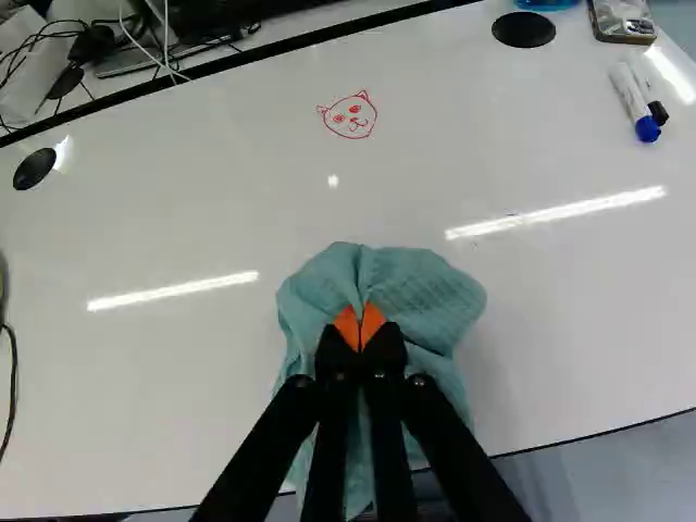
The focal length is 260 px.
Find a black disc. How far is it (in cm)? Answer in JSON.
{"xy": [525, 29], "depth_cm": 37.4}
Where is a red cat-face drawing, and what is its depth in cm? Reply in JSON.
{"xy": [351, 116], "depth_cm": 36.4}
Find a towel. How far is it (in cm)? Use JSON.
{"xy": [419, 293], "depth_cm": 18.8}
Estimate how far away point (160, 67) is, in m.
0.455
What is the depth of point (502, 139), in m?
0.317
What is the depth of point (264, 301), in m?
0.284
